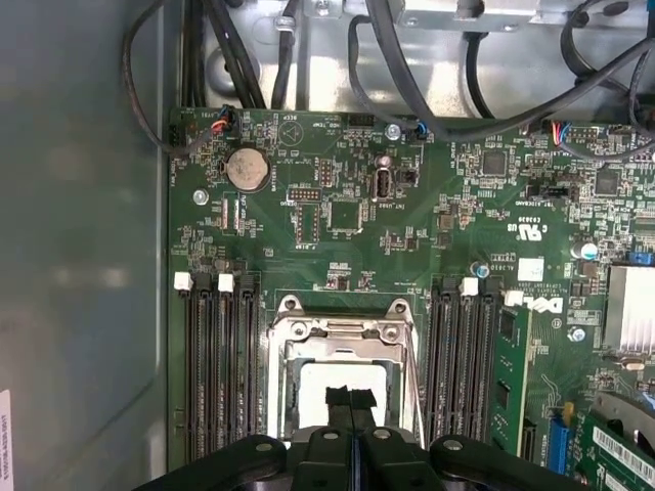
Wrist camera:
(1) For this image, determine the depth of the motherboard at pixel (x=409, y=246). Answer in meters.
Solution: ~0.206 m
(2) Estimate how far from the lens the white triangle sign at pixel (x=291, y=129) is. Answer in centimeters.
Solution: ~20.2 cm
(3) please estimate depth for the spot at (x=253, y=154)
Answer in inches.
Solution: ~7.7 in
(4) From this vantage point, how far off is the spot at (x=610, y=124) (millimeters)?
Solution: ~216 mm
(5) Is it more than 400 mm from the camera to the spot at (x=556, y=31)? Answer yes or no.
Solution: no
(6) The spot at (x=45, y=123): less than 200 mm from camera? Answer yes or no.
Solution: yes
